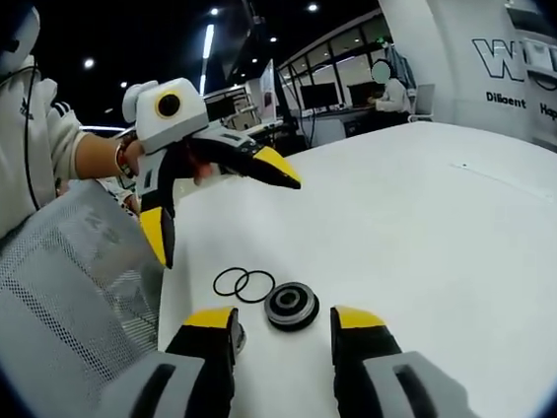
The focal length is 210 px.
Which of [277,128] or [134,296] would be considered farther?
[277,128]

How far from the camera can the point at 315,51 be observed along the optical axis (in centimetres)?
370.1

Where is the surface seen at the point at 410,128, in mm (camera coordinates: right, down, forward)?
(559, -342, 710)

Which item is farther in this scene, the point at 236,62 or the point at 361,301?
the point at 236,62

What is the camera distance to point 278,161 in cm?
17.7

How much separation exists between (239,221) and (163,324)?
8.29 inches

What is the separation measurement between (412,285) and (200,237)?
313 mm

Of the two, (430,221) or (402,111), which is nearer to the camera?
(430,221)

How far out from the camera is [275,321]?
0.144 meters

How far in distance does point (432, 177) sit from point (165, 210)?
40.3 centimetres

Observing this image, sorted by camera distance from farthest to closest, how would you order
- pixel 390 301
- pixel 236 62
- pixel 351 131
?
pixel 351 131 > pixel 236 62 > pixel 390 301

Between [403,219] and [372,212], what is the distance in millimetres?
47

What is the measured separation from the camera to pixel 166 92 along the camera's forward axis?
0.152m

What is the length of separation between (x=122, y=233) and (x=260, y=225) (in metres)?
0.223

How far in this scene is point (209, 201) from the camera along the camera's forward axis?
48.2 cm

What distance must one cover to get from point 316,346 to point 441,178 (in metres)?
0.347

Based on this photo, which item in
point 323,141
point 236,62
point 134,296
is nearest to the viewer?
point 134,296

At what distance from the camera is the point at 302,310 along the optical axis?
14.4 centimetres

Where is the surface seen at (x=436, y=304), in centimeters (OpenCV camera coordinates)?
(12.8, 7.7, 12.0)

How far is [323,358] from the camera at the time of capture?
118mm

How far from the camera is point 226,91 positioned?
16.058ft

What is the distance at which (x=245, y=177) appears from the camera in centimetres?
57.8

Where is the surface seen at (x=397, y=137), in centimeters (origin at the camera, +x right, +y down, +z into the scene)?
(40.8, -24.6, 60.3)
